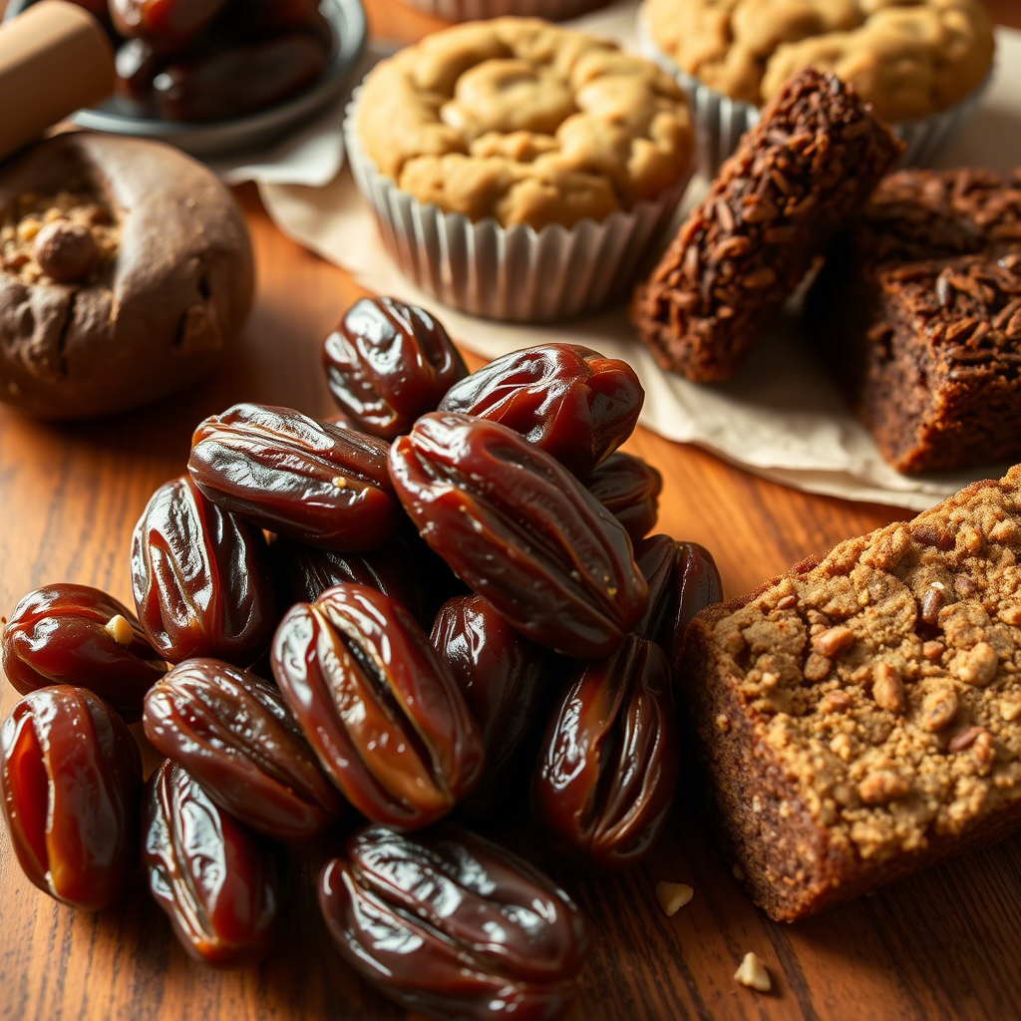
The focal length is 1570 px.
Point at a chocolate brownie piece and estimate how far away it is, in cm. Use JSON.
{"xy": [763, 224], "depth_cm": 30.2}
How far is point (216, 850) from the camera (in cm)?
23.0
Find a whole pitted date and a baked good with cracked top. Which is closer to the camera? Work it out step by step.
Whole pitted date: at (520, 530), depth ≈ 23.4 cm
Baked good with cracked top: at (523, 125), depth ≈ 32.6 cm
Compare the depths: 23.4 < 32.6
Closer to the camera: whole pitted date
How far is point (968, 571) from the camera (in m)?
0.25
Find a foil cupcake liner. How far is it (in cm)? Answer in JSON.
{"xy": [510, 251], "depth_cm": 32.0}
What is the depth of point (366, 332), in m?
0.27
